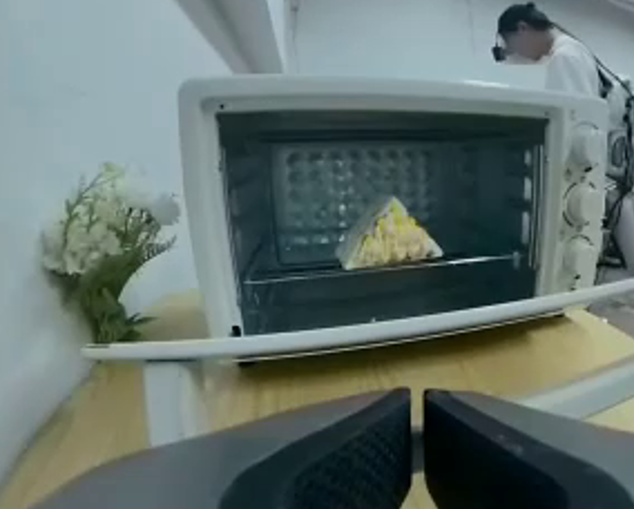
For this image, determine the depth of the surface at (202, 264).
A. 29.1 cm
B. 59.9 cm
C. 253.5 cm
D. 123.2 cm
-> A
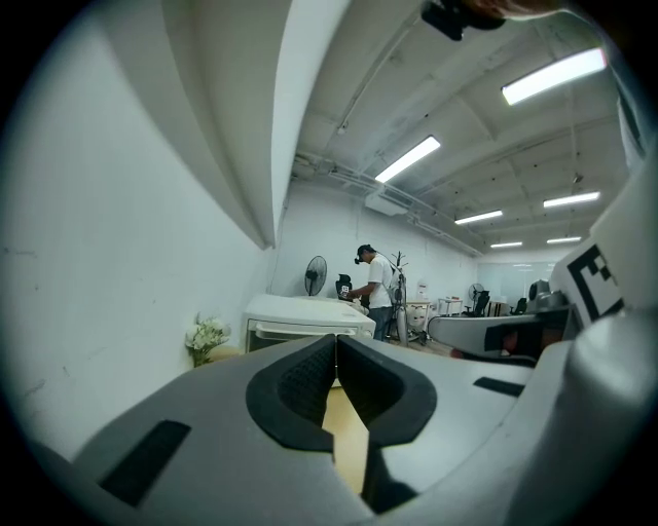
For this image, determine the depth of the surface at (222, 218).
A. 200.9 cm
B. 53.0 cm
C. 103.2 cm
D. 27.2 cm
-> B
